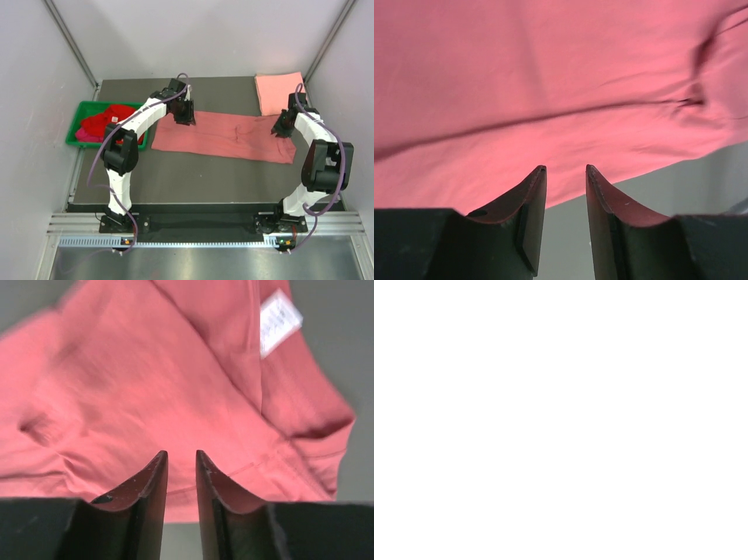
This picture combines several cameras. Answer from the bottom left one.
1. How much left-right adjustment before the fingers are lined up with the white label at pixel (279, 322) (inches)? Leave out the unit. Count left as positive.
-2.6
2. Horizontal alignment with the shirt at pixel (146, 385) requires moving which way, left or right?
left
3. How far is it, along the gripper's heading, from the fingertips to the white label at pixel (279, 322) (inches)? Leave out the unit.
2.7
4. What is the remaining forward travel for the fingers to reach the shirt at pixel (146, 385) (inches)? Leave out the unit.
2.6
